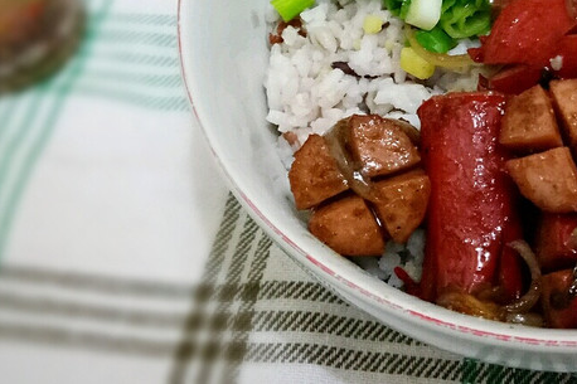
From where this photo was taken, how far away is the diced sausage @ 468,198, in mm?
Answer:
222 millimetres.
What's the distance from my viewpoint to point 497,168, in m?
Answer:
0.224 metres.
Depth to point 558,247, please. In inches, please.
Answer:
8.3 inches.
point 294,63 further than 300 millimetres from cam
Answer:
Nope.
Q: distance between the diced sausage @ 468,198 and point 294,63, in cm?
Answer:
6.2 centimetres.
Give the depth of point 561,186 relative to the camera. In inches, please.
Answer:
8.3 inches.
